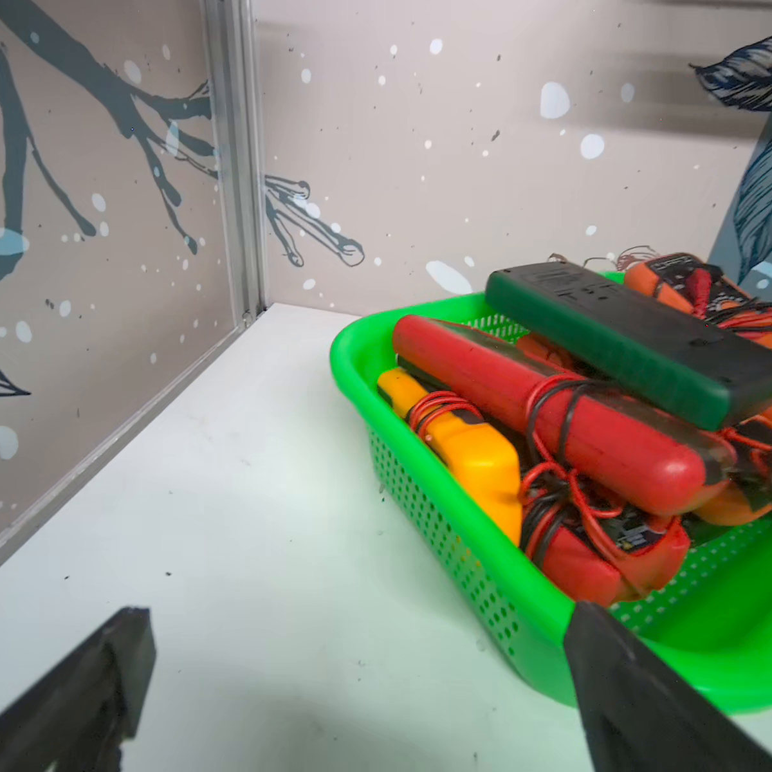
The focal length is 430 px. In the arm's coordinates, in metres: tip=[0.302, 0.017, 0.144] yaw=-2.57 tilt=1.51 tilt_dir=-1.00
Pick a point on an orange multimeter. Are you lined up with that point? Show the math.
Orange multimeter: at (473, 448)
Spot straight below the gripper: below the image
Offset right in the image ≈ 0.057 m
Offset up in the image ≈ 0.109 m
Image right, in the arm's axes = (cos(yaw), sin(yaw)) = (cos(-2.57), sin(-2.57)) = (-0.841, -0.541)
Image up, in the arm's axes = (-sin(yaw), cos(yaw)) = (0.541, -0.841)
Move = offset right × image right + offset up × image up = 0.057 × (-0.841, -0.541) + 0.109 × (0.541, -0.841) = (0.011, -0.123) m
New position = tip + move = (0.302, 0.017) + (0.011, -0.123) = (0.313, -0.106) m
Distance to move = √(0.011² + (-0.123)²) = 0.123 m
Lined up (within 0.02 m)? 0.123 ≥ 0.02, so no
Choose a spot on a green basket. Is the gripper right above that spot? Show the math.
Green basket: at (769, 620)
Spot straight below the gripper: below the image
Offset right in the image ≈ 0.147 m
Offset up in the image ≈ 0.034 m
Image right, in the arm's axes = (cos(yaw), sin(yaw)) = (cos(-2.57), sin(-2.57)) = (-0.841, -0.541)
Image up, in the arm's axes = (-sin(yaw), cos(yaw)) = (0.541, -0.841)
Move = offset right × image right + offset up × image up = 0.147 × (-0.841, -0.541) + 0.034 × (0.541, -0.841) = (-0.105, -0.108) m
New position = tip + move = (0.302, 0.017) + (-0.105, -0.108) = (0.197, -0.091) m
Distance to move = √((-0.105)² + (-0.108)²) = 0.151 m
Lined up (within 0.02 m)? 0.151 ≥ 0.02, so no
